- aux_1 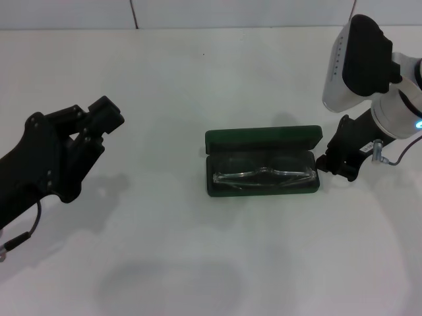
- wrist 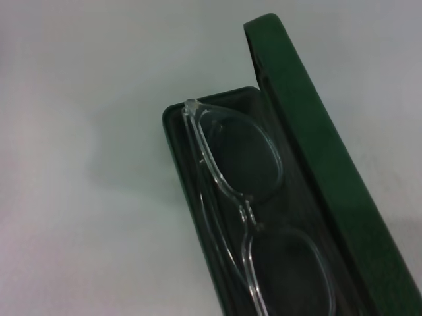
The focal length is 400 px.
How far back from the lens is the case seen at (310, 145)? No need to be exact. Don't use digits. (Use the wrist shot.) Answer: one hundred seventy-one millimetres
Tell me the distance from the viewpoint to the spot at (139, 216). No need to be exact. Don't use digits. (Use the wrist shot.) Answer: two hundred thirty-nine millimetres
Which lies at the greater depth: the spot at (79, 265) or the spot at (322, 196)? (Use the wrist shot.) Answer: the spot at (79, 265)
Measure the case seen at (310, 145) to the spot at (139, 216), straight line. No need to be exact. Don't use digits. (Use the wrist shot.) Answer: one hundred seventeen millimetres
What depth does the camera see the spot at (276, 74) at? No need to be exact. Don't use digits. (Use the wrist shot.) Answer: one hundred eighty-four millimetres
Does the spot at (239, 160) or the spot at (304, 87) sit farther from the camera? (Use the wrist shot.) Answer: the spot at (239, 160)
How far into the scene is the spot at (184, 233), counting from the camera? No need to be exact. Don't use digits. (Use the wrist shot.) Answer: two hundred thirty-seven millimetres
